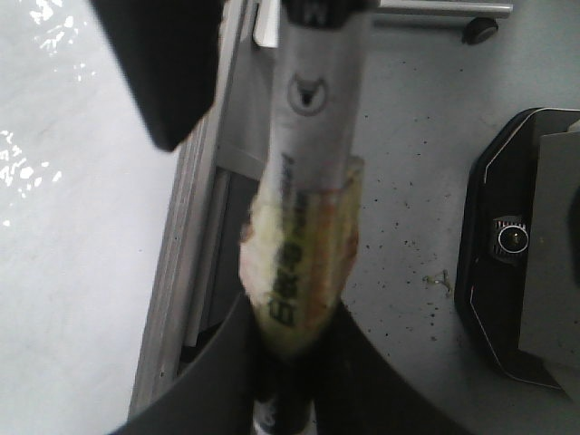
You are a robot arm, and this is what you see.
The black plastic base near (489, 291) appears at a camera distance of 837 mm.
